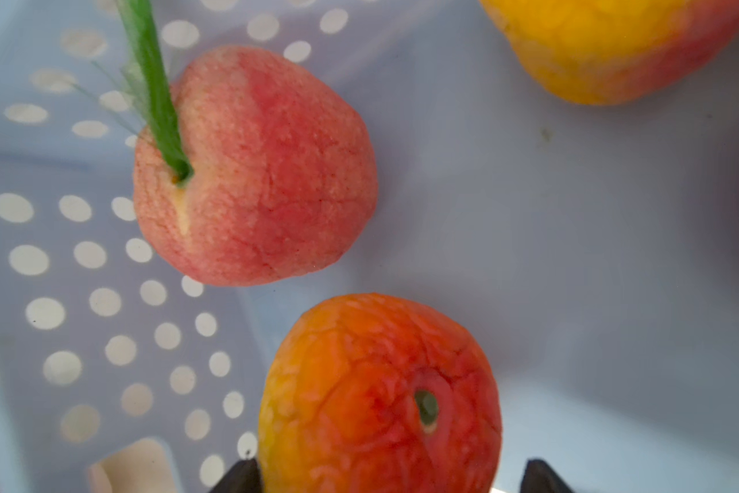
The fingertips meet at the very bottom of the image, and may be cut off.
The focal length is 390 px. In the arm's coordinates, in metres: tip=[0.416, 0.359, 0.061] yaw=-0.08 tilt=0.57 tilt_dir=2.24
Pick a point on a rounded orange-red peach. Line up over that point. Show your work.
Rounded orange-red peach: pixel (379, 418)
Where the gripper would land: (390, 486)
Offset right in the image: about 0.005 m (measured in the arm's xy plane; from this camera angle, the point appears left of the landing spot)
Offset up in the image: about 0.023 m
Image right, in the arm's axes = (cos(yaw), sin(yaw)) = (cos(-0.08), sin(-0.08)) = (0.997, -0.080)
Image up, in the arm's axes = (-sin(yaw), cos(yaw)) = (0.080, 0.997)
Move = offset right * image right + offset up * image up = 0.005 * (0.997, -0.080) + 0.023 * (0.080, 0.997) = (0.007, 0.023) m
Target = tip + move = (0.416, 0.359) + (0.007, 0.023) = (0.423, 0.382) m
Distance to move = sqrt(0.007^2 + 0.023^2) = 0.024 m
Lined up before the move (within 0.02 m)? 0.024 >= 0.02, so no
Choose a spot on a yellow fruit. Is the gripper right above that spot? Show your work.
Yellow fruit: pixel (612, 11)
Where the gripper would land: (390, 486)
Offset right in the image: about 0.043 m
Offset up in the image: about 0.089 m
Image right, in the arm's axes = (cos(yaw), sin(yaw)) = (cos(-0.08), sin(-0.08)) = (0.997, -0.080)
Image up, in the arm's axes = (-sin(yaw), cos(yaw)) = (0.080, 0.997)
Move = offset right * image right + offset up * image up = 0.043 * (0.997, -0.080) + 0.089 * (0.080, 0.997) = (0.050, 0.085) m
Target = tip + move = (0.416, 0.359) + (0.050, 0.085) = (0.466, 0.444) m
Distance to move = sqrt(0.050^2 + 0.085^2) = 0.099 m
Lined up (within 0.02 m)? 0.099 >= 0.02, so no
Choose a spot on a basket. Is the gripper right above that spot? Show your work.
Basket: pixel (558, 222)
Where the gripper would land: (390, 486)
Offset right in the image: about 0.036 m
Offset up in the image: about 0.062 m
Image right, in the arm's axes = (cos(yaw), sin(yaw)) = (cos(-0.08), sin(-0.08)) = (0.997, -0.080)
Image up, in the arm's axes = (-sin(yaw), cos(yaw)) = (0.080, 0.997)
Move = offset right * image right + offset up * image up = 0.036 * (0.997, -0.080) + 0.062 * (0.080, 0.997) = (0.041, 0.059) m
Target = tip + move = (0.416, 0.359) + (0.041, 0.059) = (0.457, 0.418) m
Distance to move = sqrt(0.041^2 + 0.059^2) = 0.072 m
Lined up (within 0.02 m)? 0.072 >= 0.02, so no
